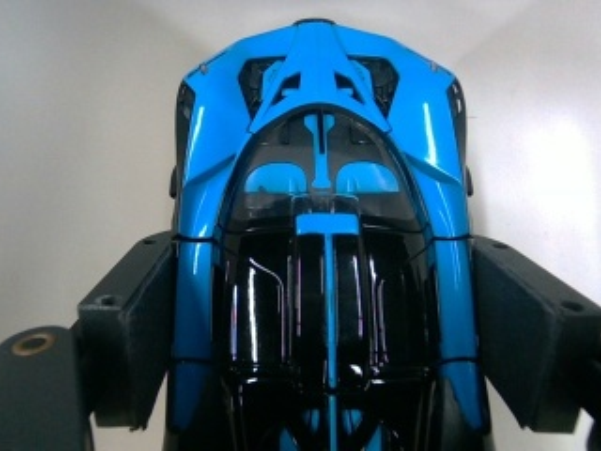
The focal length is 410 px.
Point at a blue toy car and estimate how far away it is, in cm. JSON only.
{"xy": [325, 361], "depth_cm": 6.8}
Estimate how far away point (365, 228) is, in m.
0.074
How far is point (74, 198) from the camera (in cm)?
19.9
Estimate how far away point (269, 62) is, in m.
0.087
